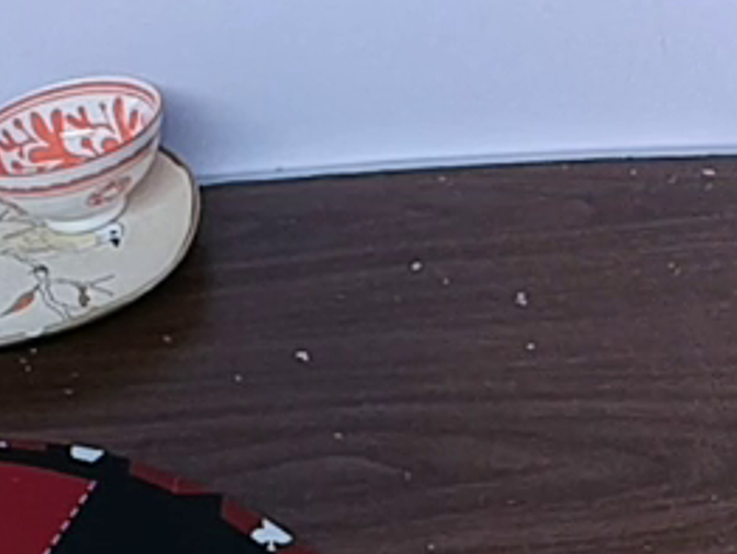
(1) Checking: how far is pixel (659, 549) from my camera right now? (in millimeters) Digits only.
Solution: 347
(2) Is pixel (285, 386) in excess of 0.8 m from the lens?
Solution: No
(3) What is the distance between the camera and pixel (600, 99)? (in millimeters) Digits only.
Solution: 584
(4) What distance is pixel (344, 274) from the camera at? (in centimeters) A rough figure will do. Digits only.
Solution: 50
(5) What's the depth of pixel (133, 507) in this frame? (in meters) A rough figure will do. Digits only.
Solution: 0.37
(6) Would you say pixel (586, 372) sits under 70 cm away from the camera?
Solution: Yes
